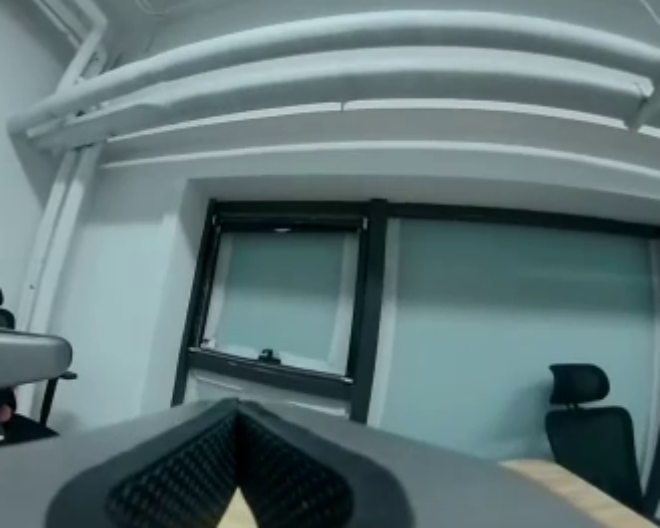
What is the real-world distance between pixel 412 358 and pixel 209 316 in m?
1.004

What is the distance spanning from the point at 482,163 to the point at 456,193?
0.179m

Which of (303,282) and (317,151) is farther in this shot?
(303,282)

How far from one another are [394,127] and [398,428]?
1.282 metres

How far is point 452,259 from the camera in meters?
1.431

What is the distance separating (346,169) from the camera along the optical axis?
1227 mm

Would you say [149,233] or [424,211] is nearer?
[149,233]

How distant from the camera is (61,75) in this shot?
1.261 meters

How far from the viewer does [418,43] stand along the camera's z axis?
31.12 inches

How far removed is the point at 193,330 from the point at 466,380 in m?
1.300

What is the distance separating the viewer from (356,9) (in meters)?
1.326

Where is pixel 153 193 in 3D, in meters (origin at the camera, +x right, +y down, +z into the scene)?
(-0.868, -0.357, 1.315)

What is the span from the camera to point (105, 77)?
0.871 metres

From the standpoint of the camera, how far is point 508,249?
140.8 centimetres

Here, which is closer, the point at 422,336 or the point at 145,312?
the point at 145,312

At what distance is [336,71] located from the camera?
0.950 metres

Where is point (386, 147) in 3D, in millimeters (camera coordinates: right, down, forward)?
(244, -478, 1236)

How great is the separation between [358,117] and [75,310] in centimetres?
166.0

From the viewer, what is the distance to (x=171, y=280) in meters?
1.248

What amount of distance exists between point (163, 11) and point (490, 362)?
9.091 feet

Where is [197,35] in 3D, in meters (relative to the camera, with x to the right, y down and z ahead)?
(-0.734, -1.411, 1.451)
